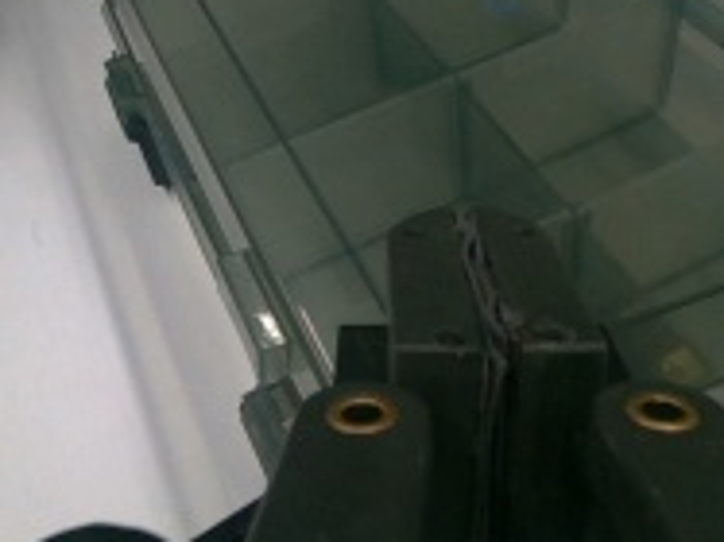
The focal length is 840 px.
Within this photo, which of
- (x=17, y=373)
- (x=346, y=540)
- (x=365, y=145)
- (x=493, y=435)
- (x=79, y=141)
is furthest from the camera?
(x=79, y=141)

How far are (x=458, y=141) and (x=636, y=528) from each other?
141 mm

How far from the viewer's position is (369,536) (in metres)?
0.06

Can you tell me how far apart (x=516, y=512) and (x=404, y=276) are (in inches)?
1.08

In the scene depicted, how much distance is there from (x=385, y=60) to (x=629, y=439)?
0.18 meters

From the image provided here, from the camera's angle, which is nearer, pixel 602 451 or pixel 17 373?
pixel 602 451

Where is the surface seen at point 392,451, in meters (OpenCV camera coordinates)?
(0.003, 0.014, 0.068)

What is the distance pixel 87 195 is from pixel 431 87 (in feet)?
0.37

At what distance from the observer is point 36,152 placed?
26.1 centimetres

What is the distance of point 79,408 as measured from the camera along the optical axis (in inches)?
7.94

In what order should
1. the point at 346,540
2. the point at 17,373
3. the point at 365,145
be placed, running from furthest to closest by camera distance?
the point at 17,373
the point at 365,145
the point at 346,540

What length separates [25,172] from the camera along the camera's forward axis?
0.26 meters

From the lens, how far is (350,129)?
0.19 metres

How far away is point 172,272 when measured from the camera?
223mm

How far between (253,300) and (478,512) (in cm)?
8.5

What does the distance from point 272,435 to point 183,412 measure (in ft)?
0.19

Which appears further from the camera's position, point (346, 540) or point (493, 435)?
point (493, 435)

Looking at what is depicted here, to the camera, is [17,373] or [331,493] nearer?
[331,493]

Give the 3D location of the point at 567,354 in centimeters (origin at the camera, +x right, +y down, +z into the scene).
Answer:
(1.9, 0.8, 7.8)

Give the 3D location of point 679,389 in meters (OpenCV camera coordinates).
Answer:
(0.028, 0.011, 0.075)

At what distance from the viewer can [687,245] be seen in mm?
179

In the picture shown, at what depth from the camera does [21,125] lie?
27.0 centimetres

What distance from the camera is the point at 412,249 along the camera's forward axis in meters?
0.10
